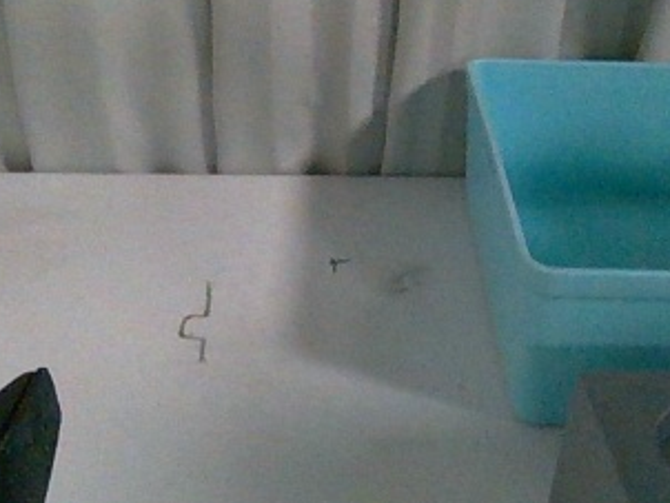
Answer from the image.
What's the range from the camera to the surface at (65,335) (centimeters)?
Depth: 50.2 cm.
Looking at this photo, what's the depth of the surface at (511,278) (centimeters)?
Roughly 42.7 cm.
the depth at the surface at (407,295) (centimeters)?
It's roughly 53.8 cm from the lens.
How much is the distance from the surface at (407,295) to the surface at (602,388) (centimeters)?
Close to 19.3 cm.
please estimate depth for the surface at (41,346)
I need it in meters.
Around 0.495 m.
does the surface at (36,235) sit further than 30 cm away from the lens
yes
